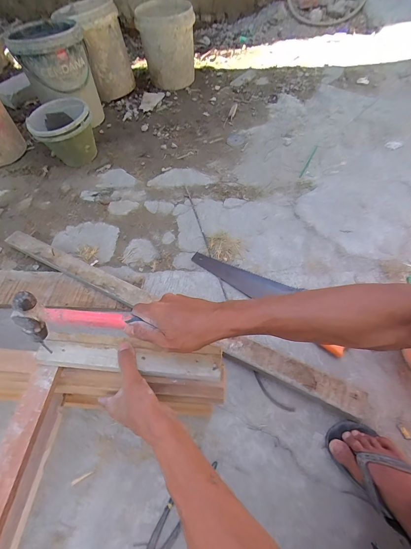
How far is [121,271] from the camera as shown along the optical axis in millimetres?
845

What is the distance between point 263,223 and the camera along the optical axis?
3.031ft

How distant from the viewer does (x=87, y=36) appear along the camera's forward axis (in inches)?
46.01

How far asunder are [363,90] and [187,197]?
1056 mm

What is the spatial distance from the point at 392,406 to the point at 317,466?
212 millimetres

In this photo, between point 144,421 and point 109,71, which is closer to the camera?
point 144,421

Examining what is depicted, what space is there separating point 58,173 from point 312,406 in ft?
4.029

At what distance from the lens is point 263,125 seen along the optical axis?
1234 millimetres

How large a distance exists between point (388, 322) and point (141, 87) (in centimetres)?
163.2

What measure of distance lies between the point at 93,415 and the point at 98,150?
106.9 cm

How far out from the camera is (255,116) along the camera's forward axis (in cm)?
126.2

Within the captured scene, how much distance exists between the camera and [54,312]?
378mm

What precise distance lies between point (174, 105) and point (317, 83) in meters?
0.748

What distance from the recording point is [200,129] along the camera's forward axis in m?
1.247

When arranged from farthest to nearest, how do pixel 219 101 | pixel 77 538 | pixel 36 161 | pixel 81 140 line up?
1. pixel 219 101
2. pixel 36 161
3. pixel 81 140
4. pixel 77 538

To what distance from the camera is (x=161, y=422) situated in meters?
0.361

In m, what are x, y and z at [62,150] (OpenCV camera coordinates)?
(-0.570, -0.491, 1.098)

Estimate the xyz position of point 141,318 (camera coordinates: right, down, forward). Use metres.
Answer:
(-0.090, 0.062, 0.390)

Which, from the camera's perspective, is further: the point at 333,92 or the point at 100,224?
the point at 333,92

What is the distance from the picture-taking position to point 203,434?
59.7cm

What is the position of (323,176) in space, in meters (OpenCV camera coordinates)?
(0.460, -0.383, 1.080)

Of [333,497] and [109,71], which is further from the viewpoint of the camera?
[109,71]

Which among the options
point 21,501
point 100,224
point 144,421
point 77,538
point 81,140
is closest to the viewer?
point 144,421
